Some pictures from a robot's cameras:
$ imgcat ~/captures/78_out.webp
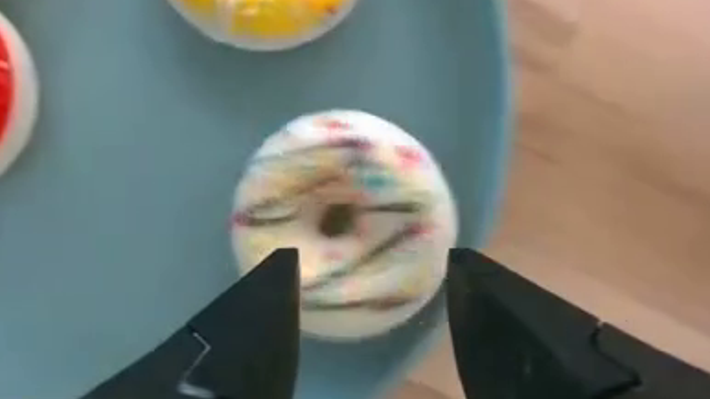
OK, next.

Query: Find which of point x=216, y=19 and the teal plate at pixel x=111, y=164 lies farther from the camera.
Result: teal plate at pixel x=111, y=164
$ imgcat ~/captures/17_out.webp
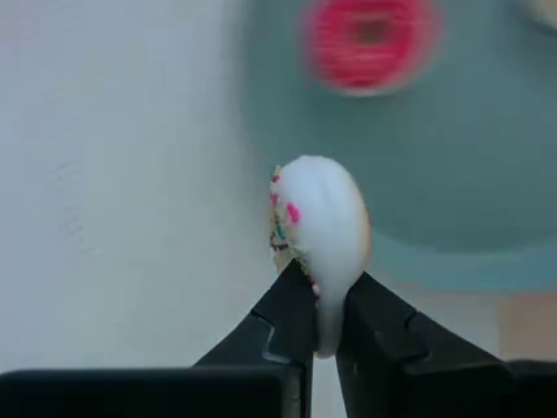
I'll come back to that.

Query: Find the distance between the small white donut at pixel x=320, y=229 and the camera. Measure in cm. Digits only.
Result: 9.3
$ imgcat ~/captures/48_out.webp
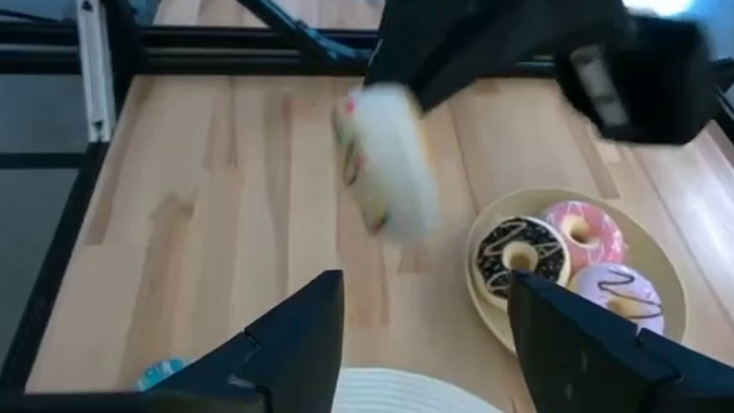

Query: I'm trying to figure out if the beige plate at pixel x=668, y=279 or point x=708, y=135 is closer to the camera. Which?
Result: beige plate at pixel x=668, y=279
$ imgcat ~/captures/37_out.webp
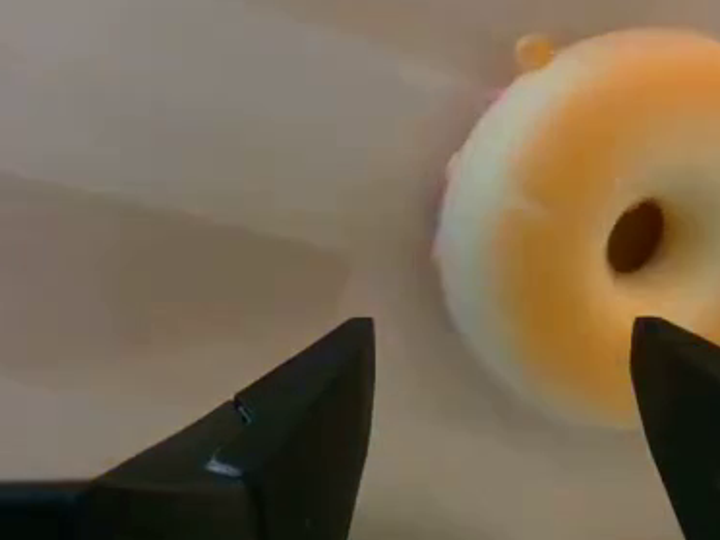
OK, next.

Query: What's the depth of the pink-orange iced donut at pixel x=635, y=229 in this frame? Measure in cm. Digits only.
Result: 14.1
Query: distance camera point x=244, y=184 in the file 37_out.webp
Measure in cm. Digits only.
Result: 13.4
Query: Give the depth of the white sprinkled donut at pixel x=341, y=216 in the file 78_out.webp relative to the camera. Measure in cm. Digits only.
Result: 13.1
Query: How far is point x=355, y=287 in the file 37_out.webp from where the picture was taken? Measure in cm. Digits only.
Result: 14.2
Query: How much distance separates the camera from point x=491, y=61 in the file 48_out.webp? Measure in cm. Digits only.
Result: 13.4
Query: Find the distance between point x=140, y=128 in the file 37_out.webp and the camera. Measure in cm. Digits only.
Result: 13.0
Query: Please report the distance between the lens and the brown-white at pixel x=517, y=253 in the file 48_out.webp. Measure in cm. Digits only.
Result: 39.6
